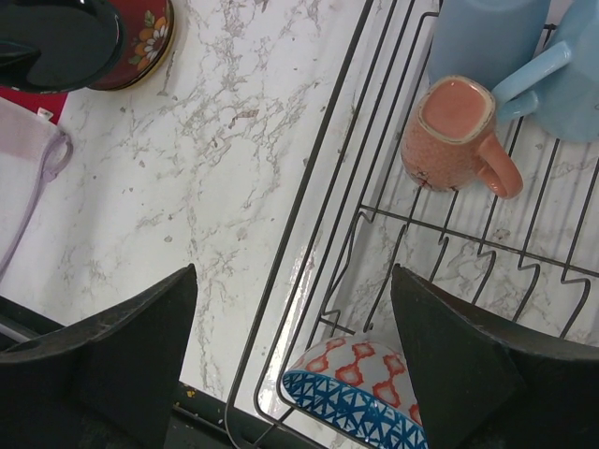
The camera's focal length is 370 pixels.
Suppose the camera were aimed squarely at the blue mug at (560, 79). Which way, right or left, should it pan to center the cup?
left
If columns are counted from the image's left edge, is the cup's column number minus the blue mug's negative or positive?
negative
